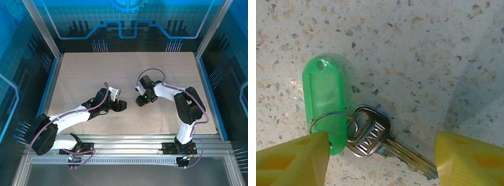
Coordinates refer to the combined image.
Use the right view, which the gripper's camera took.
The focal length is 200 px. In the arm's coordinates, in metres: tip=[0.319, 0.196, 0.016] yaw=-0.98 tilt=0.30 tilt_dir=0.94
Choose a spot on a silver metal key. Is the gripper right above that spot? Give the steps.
Silver metal key: at (373, 137)
Spot straight below the gripper: (382, 136)
Error right in the picture ~ -0.004 m
Error up in the picture ~ -0.001 m
Picture right, in the arm's axes = (cos(yaw), sin(yaw)) = (cos(-0.98), sin(-0.98)) = (0.557, -0.830)
Picture up, in the arm's axes = (-sin(yaw), cos(yaw)) = (0.830, 0.557)
Move = error right * picture right + error up * picture up = -0.004 * (0.557, -0.830) + (-0.001) * (0.830, 0.557) = (-0.003, 0.003) m
Goal = tip + move = (0.319, 0.196) + (-0.003, 0.003) = (0.316, 0.199) m
Length of the move = sqrt((-0.003)**2 + 0.003**2) = 0.004 m
Lined up (within 0.02 m)? 0.004 < 0.02, so yes
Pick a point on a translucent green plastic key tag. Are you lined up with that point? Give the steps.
Translucent green plastic key tag: at (323, 96)
Spot straight below the gripper: (382, 136)
Error right in the picture ~ -0.028 m
Error up in the picture ~ 0.020 m
Picture right, in the arm's axes = (cos(yaw), sin(yaw)) = (cos(-0.98), sin(-0.98)) = (0.557, -0.830)
Picture up, in the arm's axes = (-sin(yaw), cos(yaw)) = (0.830, 0.557)
Move = error right * picture right + error up * picture up = -0.028 * (0.557, -0.830) + 0.020 * (0.830, 0.557) = (0.001, 0.034) m
Goal = tip + move = (0.319, 0.196) + (0.001, 0.034) = (0.320, 0.230) m
Length of the move = sqrt(0.001**2 + 0.034**2) = 0.034 m
Lined up (within 0.02 m)? 0.034 >= 0.02, so no
